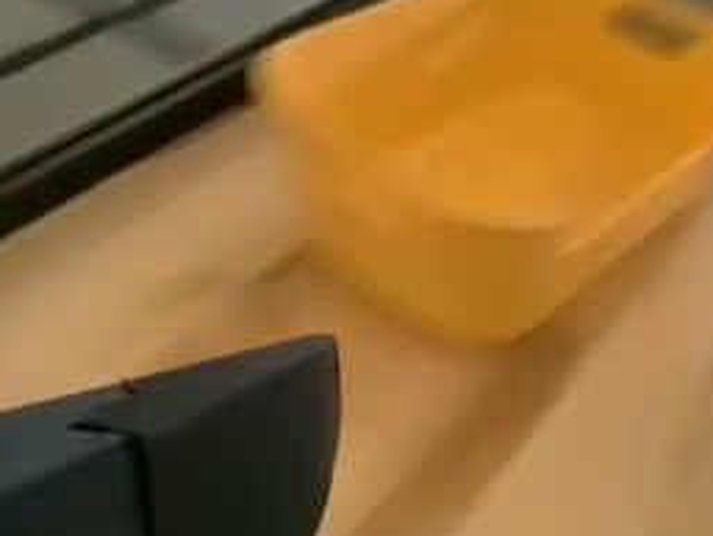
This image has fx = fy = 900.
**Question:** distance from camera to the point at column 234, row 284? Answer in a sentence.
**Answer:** It's about 37.3 cm away.

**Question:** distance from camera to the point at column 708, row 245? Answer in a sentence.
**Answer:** It's about 39.3 cm away.

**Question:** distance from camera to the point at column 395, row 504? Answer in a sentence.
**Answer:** It's about 29.4 cm away.

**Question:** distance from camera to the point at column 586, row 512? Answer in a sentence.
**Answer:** It's about 29.2 cm away.

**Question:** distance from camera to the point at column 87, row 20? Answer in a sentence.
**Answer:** It's about 200.3 cm away.

